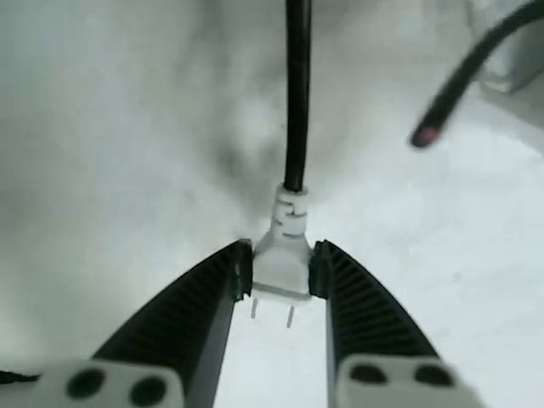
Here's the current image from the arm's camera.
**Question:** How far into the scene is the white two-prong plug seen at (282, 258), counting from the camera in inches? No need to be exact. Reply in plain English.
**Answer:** That's 5 inches.

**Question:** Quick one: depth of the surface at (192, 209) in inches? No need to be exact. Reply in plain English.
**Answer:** The surface at (192, 209) sits about 6 inches away.

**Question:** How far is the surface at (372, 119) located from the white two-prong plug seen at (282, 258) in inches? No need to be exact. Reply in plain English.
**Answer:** Roughly 2 inches.

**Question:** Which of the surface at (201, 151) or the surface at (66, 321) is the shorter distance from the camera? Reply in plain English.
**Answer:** The surface at (201, 151) is closer to the camera.

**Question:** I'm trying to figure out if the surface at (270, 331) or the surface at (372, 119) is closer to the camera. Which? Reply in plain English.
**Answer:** The surface at (372, 119) is nearer the lens.

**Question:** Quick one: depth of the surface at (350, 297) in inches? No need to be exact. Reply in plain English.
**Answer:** About 4 inches from the camera.

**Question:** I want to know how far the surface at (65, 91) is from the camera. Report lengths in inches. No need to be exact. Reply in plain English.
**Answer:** It's roughly 5 inches from the lens.

